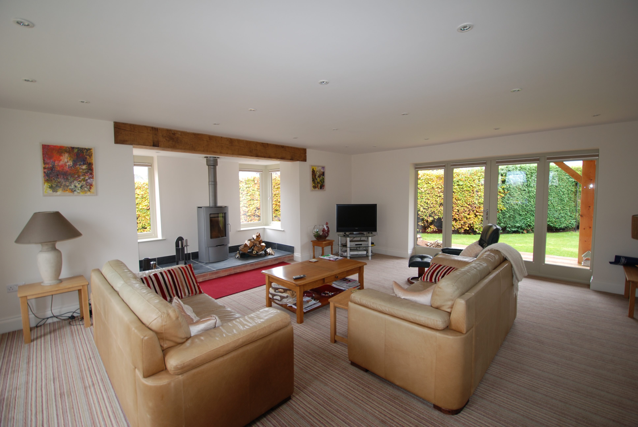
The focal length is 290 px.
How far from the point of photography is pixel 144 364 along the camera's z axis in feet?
4.90

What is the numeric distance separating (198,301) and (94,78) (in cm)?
220

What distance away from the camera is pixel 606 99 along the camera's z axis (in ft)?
9.84

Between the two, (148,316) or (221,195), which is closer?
(148,316)

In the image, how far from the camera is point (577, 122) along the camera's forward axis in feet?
13.2

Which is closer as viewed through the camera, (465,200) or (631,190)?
(631,190)

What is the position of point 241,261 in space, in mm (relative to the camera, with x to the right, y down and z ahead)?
(-1592, 992, 5980)

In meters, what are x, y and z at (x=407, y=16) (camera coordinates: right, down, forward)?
(0.47, -1.05, 1.55)

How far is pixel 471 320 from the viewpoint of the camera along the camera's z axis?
197 cm

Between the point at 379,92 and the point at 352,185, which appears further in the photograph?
the point at 352,185

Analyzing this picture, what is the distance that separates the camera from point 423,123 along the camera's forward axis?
13.1 feet

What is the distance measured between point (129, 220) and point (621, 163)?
691cm

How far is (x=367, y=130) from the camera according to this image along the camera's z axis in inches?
172

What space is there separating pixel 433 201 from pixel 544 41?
474 centimetres

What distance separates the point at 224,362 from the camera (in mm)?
1684

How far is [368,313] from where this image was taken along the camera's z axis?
7.55 feet

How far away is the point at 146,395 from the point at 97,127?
352cm

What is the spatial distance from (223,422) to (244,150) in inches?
164

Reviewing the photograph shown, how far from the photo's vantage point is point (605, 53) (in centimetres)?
198

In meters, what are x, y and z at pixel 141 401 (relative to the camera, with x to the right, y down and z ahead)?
(-0.93, 0.99, 1.53)

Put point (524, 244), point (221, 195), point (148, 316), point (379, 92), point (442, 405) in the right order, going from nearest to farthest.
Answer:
point (148, 316), point (442, 405), point (379, 92), point (524, 244), point (221, 195)

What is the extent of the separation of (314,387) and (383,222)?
506 cm

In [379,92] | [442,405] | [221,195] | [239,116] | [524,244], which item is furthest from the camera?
[221,195]
